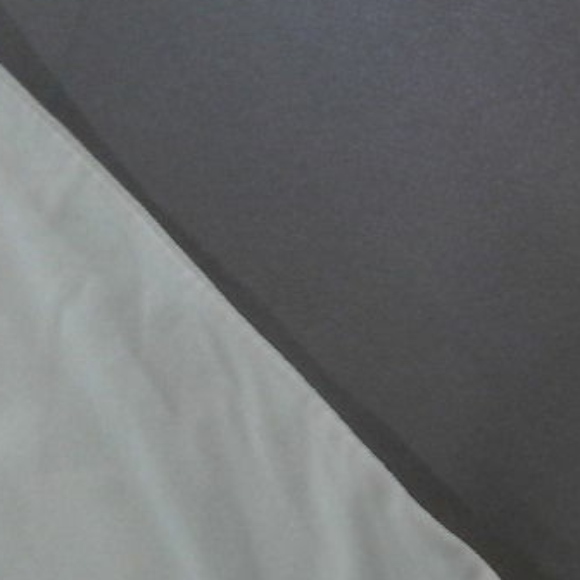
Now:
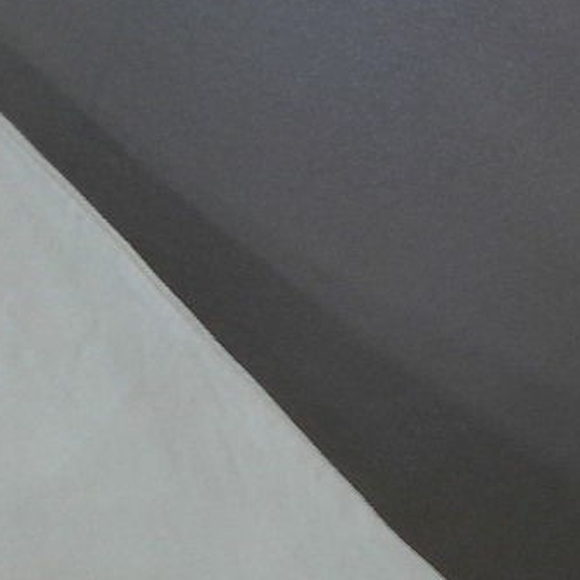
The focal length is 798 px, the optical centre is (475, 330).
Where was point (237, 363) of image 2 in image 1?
[236, 328]
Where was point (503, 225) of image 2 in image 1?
[538, 171]
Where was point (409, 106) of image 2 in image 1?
[432, 39]
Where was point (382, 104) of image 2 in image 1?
[400, 37]
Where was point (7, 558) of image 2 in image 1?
out of view
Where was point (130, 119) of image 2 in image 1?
[116, 57]
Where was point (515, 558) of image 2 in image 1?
[554, 546]
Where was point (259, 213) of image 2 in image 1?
[262, 159]
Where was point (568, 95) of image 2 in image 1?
out of view
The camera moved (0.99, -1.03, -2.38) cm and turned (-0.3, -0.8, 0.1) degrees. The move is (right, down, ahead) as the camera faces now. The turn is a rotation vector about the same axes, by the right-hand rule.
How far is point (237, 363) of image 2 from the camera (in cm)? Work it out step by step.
In image 1: (236, 328)
Lens distortion: small
With the camera's turn undone = (236, 328) rotated by (0.3, 0.8, -0.1) degrees = (248, 324)
Parallax in y = 324 − 363 = -39 px
Pixels from centre = 324 − 330 = -6 px
Depth = (focal length × move down − pixels from centre × move ahead) ÷ parallax = (798 × (-1.03) − (-6) × (-2.38)) ÷ (-39) = (-821.94 − 14.28) ÷ (-39) = -836.22 ÷ (-39) = 21.4 cm
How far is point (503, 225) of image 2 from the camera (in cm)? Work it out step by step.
In image 1: (538, 171)
Lens distortion: small
With the camera's turn undone = (538, 171) rotated by (0.3, 0.8, -0.1) degrees = (549, 166)
Parallax in y = 166 − 225 = -59 px
Pixels from centre = 166 − 330 = -164 px
Depth = (focal length × move down − pixels from centre × move ahead) ÷ parallax = (798 × (-1.03) − (-164) × (-2.38)) ÷ (-59) = (-821.94 − 390.32) ÷ (-59) = -1212.26 ÷ (-59) = 20.5 cm
